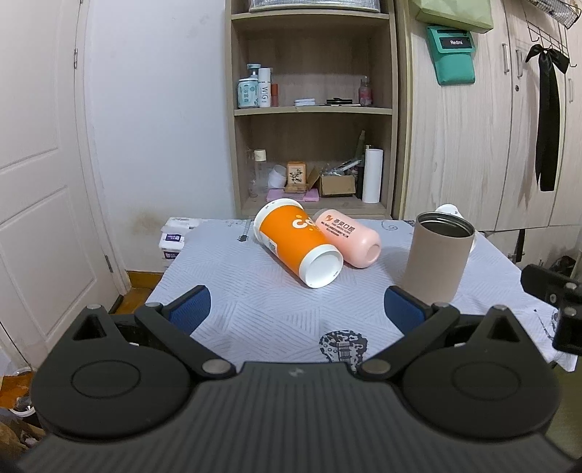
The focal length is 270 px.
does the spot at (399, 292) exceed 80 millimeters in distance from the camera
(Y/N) Y.
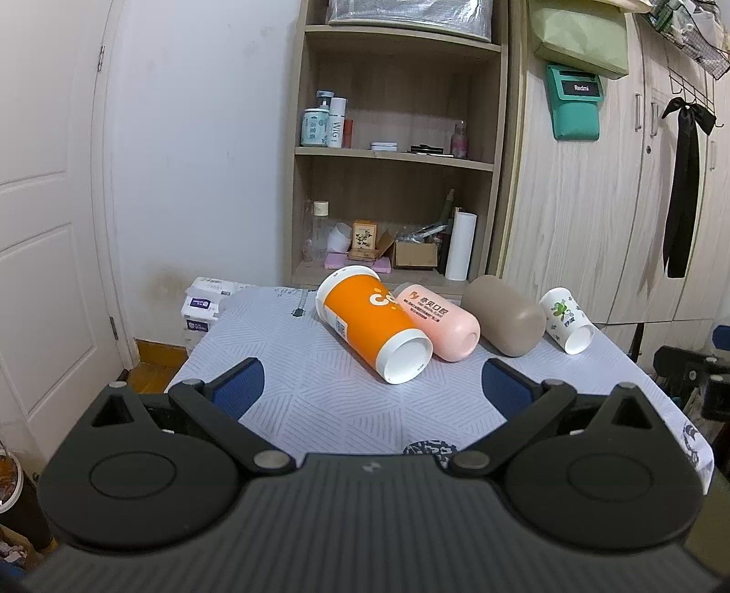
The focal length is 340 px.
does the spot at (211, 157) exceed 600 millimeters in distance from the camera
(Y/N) Y.
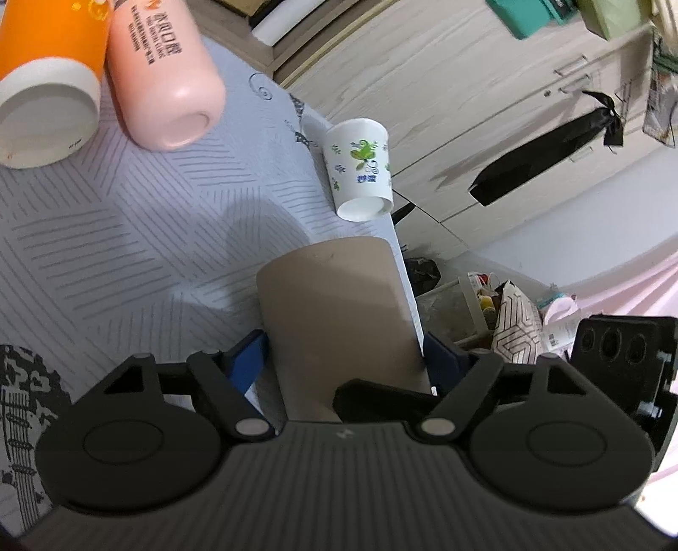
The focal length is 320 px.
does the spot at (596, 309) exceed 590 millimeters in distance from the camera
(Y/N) Y.
